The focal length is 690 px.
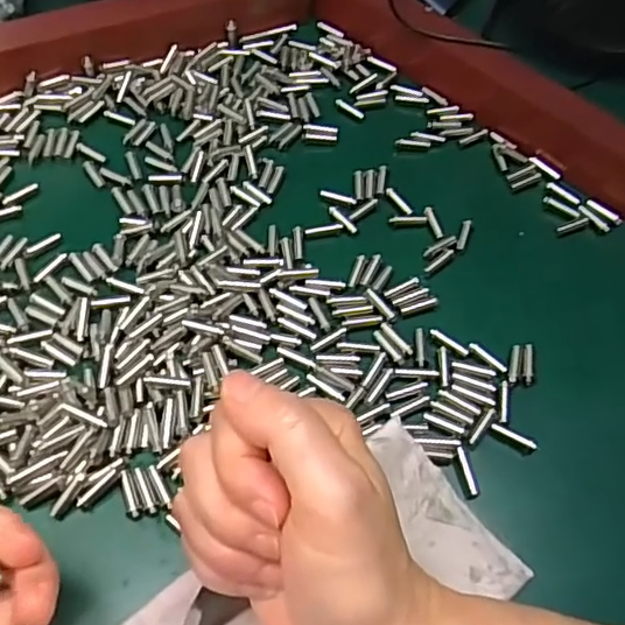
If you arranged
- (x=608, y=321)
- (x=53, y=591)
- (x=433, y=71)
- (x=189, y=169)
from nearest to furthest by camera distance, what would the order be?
(x=53, y=591) < (x=189, y=169) < (x=433, y=71) < (x=608, y=321)

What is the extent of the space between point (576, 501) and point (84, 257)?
457 millimetres

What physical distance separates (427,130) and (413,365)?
0.530 ft

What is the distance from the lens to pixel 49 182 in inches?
14.94

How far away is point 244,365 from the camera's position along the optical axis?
1.087 feet

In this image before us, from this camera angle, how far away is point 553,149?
1.336ft

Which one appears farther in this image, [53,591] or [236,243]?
[236,243]

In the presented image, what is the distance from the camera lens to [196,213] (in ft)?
1.213

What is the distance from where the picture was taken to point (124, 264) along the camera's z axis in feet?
1.161

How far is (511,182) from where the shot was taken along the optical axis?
15.64 inches

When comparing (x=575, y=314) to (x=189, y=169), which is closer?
(x=189, y=169)

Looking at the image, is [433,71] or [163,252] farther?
[433,71]

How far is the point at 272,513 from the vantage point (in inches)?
8.32

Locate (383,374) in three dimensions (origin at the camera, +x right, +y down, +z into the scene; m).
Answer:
(0.033, 0.029, 0.330)

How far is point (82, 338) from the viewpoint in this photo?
1.084ft

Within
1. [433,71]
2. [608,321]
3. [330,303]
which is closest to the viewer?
[330,303]

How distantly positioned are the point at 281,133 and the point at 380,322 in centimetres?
13.8

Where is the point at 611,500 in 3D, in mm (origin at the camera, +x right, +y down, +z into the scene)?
(235, 146, 564)

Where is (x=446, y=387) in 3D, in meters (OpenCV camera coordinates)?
(0.062, 0.035, 0.329)

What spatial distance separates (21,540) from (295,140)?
26.6cm

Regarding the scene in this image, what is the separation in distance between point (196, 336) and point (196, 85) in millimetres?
172

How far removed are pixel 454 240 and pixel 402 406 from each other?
0.102 meters

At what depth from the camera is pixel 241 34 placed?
442 mm
